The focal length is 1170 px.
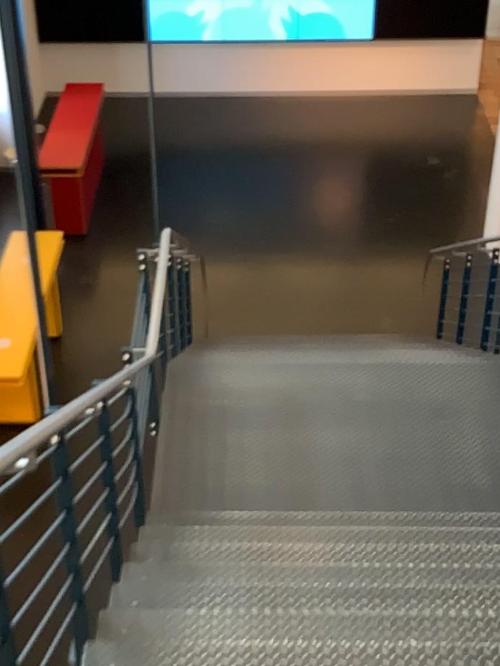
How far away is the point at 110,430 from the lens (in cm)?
457

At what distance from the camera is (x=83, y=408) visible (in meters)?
4.02

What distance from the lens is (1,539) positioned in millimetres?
2801

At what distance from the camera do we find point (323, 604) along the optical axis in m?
4.07
